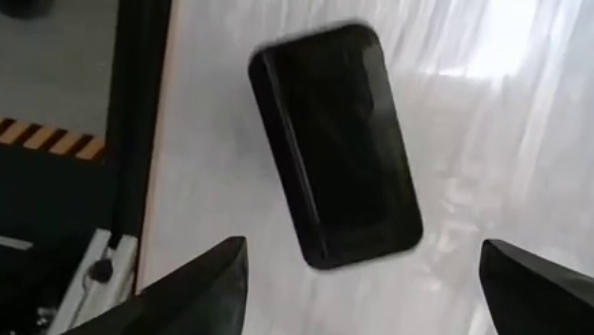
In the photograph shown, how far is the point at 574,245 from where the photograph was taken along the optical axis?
217 mm

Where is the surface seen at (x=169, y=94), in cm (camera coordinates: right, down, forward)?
(-6.3, -3.6, 22.4)

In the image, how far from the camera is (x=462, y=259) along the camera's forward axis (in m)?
0.227

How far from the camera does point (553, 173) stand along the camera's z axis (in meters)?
0.211

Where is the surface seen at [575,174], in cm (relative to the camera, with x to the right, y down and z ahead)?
(13.8, 0.4, 21.0)

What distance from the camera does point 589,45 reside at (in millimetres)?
197

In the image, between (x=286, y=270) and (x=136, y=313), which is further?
(x=286, y=270)

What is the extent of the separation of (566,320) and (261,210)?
0.169 metres

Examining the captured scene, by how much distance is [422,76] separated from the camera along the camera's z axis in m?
0.208

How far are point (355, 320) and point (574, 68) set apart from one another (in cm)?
16.8

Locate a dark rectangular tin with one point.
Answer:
[336, 143]

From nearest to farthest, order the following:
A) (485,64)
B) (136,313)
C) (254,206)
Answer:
(136,313), (485,64), (254,206)

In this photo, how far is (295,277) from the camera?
0.236 meters

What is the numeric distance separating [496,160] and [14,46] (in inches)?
38.35

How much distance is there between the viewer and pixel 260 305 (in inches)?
9.48

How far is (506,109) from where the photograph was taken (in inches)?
8.15

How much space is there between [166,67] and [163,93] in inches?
0.50

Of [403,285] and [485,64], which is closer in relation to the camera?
[485,64]
